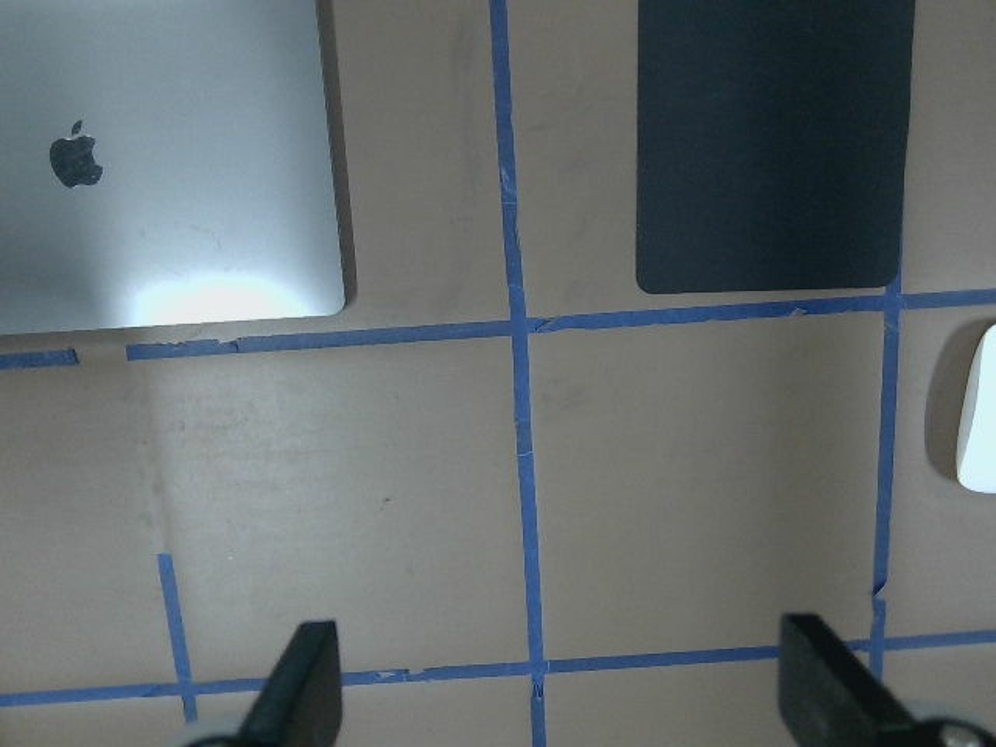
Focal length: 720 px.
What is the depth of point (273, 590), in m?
0.49
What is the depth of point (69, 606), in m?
0.49
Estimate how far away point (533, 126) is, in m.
0.43
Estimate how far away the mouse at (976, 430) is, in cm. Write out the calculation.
Real span ≈ 9.2 cm
Edge pixels: (976, 350), (976, 490)
Apparent span = 490 - 350 = 140 px
Distance = focal length · real span / apparent span = 720 · 9.2 / 140 = 47.3 cm
